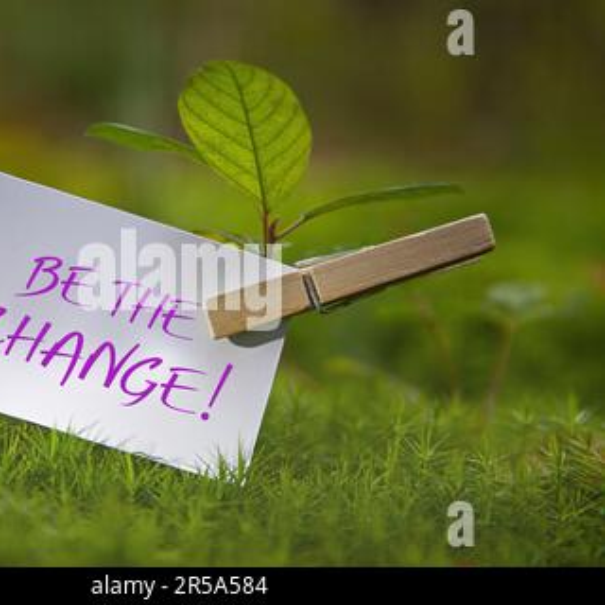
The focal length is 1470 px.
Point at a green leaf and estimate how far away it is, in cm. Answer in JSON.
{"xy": [371, 201], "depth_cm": 34.2}
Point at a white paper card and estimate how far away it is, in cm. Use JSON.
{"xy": [76, 345], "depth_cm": 35.6}
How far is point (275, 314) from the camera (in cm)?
34.1
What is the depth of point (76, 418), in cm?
35.2
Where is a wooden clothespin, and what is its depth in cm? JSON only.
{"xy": [350, 275], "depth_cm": 33.7}
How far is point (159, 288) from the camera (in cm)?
35.6
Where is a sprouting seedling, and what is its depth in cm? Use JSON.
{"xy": [252, 144], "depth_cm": 34.7}
